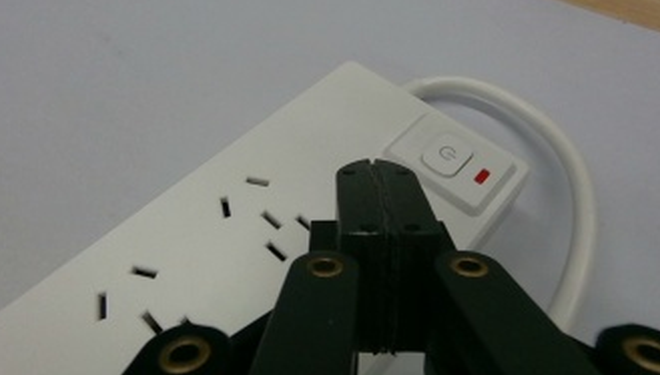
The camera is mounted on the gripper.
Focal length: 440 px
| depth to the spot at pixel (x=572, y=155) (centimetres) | 16.1 |
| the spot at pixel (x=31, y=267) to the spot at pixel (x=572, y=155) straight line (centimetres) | 20.0 |
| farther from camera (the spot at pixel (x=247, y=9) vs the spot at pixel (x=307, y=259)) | spot at pixel (x=247, y=9) |
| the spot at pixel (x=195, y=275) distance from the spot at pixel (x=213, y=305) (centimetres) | 1.1 |
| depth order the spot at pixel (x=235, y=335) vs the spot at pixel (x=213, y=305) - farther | spot at pixel (x=213, y=305) |
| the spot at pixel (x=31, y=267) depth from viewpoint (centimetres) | 15.4 |
